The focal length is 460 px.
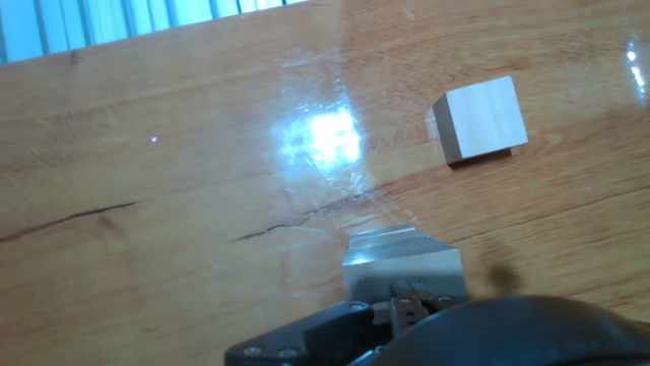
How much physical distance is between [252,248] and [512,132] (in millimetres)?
267

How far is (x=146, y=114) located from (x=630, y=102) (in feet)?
1.585

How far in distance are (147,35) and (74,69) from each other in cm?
8.2

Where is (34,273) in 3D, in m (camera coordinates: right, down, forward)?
(-0.298, 0.089, 0.462)

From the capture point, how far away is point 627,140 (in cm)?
45.5

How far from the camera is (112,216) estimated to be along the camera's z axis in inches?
18.23

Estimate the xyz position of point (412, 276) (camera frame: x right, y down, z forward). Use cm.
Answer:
(3.7, 4.1, 20.6)

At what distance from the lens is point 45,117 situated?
46.8 cm

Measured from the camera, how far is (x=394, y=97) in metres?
0.462

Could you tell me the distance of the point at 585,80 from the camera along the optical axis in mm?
458

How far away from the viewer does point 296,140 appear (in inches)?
18.20

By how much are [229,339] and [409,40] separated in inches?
13.72

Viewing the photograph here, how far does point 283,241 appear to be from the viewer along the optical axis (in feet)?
1.504

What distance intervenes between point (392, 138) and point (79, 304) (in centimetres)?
35.3

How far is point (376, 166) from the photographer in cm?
45.9

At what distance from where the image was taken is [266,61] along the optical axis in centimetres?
46.6

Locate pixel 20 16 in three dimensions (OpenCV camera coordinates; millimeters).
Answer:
(-322, -174, 475)

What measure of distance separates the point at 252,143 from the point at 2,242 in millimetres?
271
